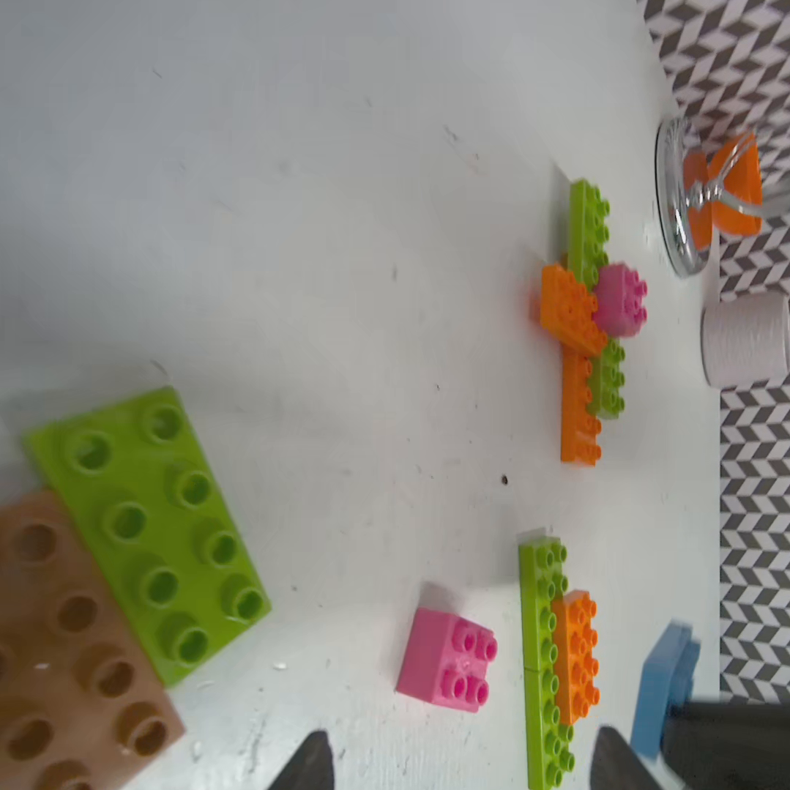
How far is the lime brick at (151, 523) from the fingertips, broken down into sideways, up-down and forward-back? [cm] No need to be exact.
=> left 7 cm, then up 2 cm, then forward 4 cm
How should the jaws travel relative to themselves to get to the brown brick at (12, 658)? [cm] No need to be exact.
=> left 8 cm, then up 1 cm, then forward 1 cm
